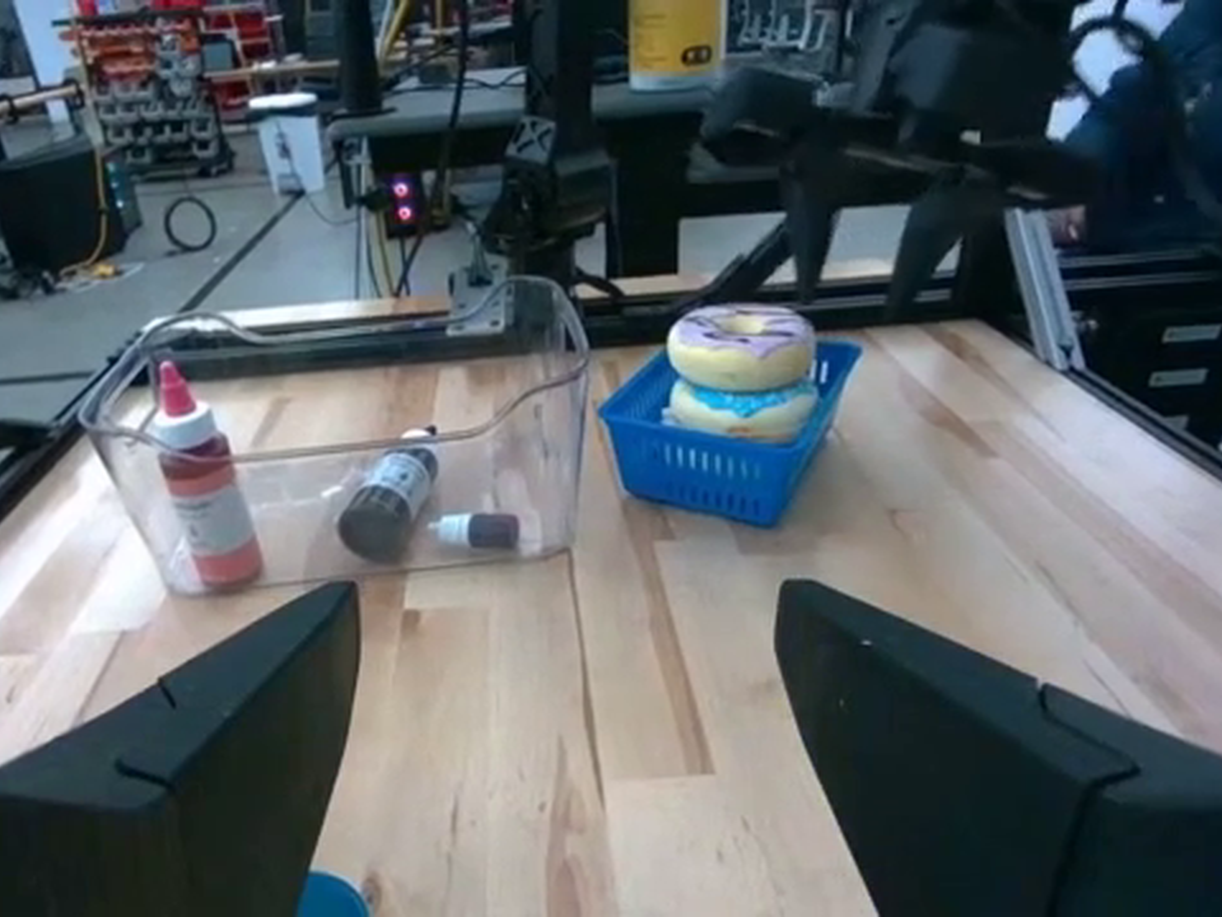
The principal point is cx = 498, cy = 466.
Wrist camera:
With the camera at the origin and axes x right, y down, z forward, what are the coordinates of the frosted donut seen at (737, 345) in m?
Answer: (0.128, -0.065, 0.444)
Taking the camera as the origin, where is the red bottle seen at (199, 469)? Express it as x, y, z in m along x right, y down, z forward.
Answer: (-0.146, 0.002, 0.401)
